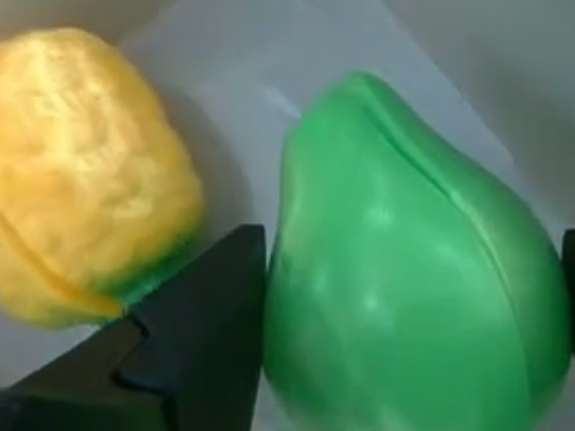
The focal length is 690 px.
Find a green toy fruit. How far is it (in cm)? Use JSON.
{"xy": [415, 345], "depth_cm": 8.9}
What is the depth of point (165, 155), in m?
0.12
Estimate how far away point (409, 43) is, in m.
0.16
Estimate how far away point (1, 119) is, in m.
0.11
